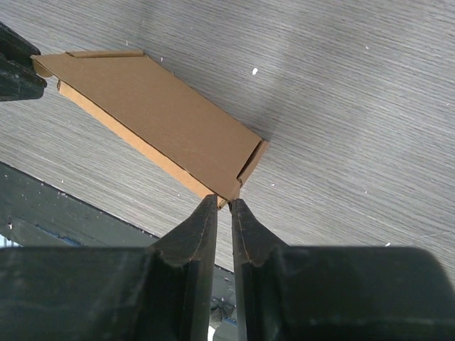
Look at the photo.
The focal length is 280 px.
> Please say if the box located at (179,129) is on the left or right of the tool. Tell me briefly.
Left, as far as I can tell.
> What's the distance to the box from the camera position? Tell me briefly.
17.1 cm.
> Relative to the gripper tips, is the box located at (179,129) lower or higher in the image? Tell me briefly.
The box located at (179,129) is higher in the image.
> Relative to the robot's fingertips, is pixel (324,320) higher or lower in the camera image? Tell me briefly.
Pixel (324,320) is lower in the camera image.
